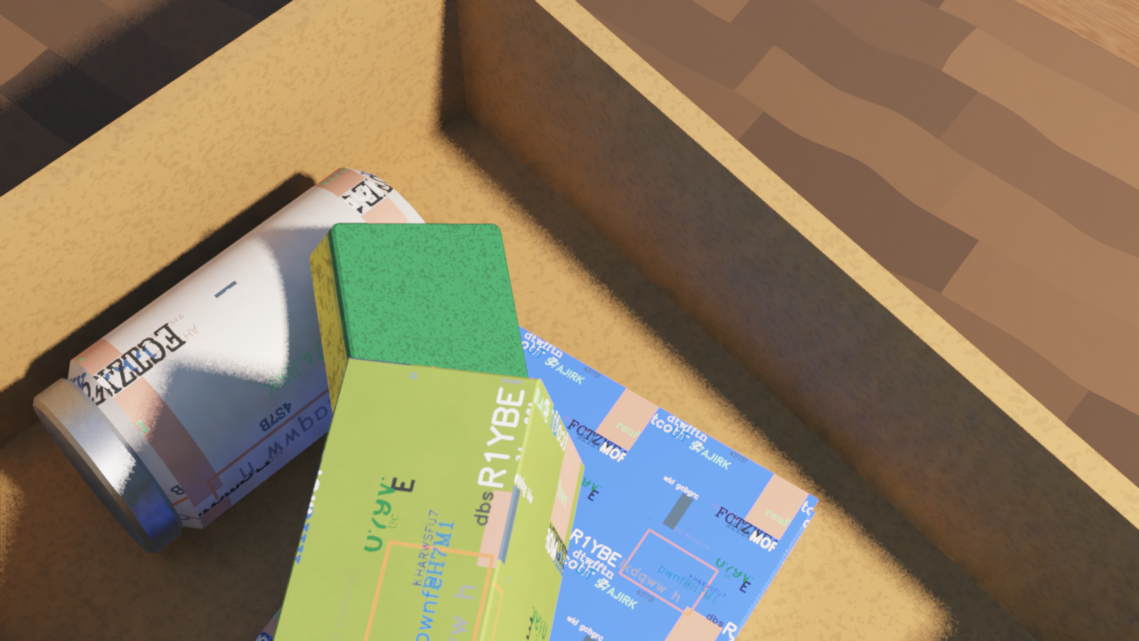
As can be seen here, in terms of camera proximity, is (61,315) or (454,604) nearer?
(454,604)

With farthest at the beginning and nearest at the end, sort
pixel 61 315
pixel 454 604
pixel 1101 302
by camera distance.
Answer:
pixel 1101 302 > pixel 61 315 > pixel 454 604

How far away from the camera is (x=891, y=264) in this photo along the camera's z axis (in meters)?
0.728

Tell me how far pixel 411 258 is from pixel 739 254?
0.119 metres

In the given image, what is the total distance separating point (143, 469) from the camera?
24.12 inches

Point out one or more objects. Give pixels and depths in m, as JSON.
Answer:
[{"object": "jar", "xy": [212, 373], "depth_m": 0.620}]

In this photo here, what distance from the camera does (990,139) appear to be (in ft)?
2.485

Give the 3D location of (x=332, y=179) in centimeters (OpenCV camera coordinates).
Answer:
(-8.8, -5.3, 66.6)

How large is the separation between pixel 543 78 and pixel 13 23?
0.264 metres

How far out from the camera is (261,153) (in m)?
0.676

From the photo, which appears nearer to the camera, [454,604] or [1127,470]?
[454,604]

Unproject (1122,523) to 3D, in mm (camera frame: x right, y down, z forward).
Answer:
(170, 62, 548)

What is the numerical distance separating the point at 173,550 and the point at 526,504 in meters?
0.211

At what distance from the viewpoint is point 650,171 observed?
65.7 cm

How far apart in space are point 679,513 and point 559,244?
0.133m

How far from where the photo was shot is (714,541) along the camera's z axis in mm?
653

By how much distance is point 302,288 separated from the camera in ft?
2.080

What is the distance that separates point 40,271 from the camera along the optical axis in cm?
63.0
